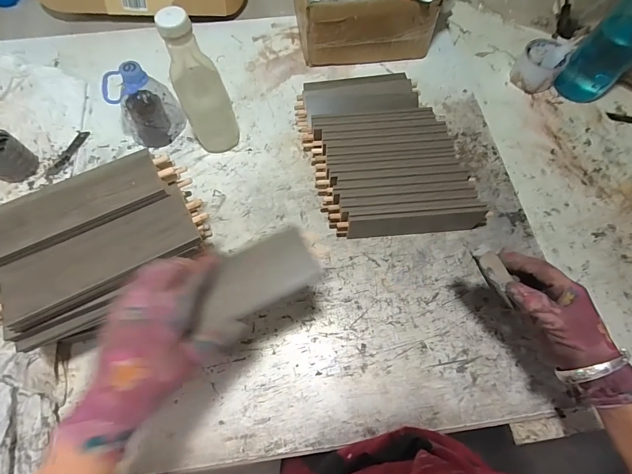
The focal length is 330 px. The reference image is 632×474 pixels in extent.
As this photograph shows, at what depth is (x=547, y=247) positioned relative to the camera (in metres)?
0.54

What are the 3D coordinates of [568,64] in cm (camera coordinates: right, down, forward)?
(51.6, -35.2, 67.2)

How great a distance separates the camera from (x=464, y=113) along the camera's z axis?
2.124ft

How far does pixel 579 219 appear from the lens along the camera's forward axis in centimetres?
56.8

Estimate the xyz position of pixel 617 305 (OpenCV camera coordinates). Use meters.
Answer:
(0.446, 0.101, 0.487)

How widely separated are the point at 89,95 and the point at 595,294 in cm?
95.1

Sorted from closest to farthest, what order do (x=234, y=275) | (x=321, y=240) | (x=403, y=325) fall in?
(x=234, y=275) < (x=403, y=325) < (x=321, y=240)

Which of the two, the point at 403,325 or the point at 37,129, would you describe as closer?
the point at 403,325

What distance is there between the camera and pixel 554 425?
16.87 inches

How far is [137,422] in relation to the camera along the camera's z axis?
0.815 ft

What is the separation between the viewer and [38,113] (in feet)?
1.99

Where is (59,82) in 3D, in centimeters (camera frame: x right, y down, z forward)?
(-49.9, -30.1, 64.2)

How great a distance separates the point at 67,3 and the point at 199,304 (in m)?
0.80

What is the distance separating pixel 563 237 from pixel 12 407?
32.59 inches

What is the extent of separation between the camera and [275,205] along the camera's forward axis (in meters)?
0.56

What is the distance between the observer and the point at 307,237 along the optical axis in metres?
0.53

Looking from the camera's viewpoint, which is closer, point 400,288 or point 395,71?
point 400,288

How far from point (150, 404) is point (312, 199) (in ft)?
1.25

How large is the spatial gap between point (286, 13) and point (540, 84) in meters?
0.58

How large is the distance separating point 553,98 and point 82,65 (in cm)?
97.8

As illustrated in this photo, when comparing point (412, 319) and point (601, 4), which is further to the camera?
point (601, 4)

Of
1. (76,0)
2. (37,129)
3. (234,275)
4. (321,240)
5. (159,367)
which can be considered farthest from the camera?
(76,0)

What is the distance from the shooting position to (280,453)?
41.2 cm
